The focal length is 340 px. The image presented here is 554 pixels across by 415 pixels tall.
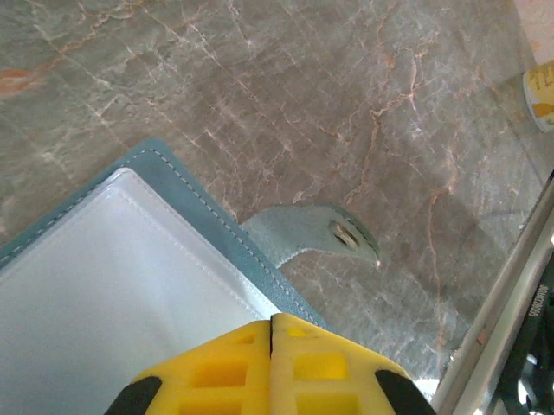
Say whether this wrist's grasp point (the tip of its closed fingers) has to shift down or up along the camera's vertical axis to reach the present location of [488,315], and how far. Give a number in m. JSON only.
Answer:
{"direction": "down", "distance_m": 0.034}

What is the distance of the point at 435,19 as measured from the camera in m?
0.26

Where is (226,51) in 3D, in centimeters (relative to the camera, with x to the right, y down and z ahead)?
(-1.8, -6.2, 13.4)

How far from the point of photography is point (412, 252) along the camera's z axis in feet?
0.61

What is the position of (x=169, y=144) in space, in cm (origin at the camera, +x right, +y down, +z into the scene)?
(-3.4, -2.1, 11.2)

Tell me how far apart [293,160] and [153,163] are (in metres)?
0.06

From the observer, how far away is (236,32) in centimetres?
13.9

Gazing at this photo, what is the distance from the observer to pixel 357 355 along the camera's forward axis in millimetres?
68

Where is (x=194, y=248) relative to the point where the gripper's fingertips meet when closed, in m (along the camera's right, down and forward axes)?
(-0.025, -0.022, 0.012)

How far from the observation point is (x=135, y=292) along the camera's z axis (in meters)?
0.09

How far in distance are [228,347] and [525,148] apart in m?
0.38

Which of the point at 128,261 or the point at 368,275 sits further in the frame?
the point at 368,275

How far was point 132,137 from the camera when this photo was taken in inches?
4.16

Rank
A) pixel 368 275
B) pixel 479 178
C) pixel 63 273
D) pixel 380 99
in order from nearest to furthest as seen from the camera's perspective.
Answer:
pixel 63 273 < pixel 368 275 < pixel 380 99 < pixel 479 178

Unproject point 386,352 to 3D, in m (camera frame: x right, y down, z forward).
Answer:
(0.053, 0.067, 0.157)

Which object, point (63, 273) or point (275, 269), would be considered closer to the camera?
point (63, 273)

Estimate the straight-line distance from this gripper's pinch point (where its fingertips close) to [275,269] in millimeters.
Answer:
34

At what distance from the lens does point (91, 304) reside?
0.09 meters

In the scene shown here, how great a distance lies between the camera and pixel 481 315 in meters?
0.22

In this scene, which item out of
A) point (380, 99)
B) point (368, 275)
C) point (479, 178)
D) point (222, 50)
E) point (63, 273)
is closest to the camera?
point (63, 273)

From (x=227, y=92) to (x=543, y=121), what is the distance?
39.3cm

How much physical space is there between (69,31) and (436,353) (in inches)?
8.41

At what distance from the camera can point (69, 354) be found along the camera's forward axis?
0.278 feet

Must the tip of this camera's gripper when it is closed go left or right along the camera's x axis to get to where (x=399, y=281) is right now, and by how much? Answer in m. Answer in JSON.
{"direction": "right", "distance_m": 0.063}

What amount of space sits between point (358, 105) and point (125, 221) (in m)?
0.14

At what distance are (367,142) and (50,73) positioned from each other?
14.0 centimetres

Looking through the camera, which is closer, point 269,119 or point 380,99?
point 269,119
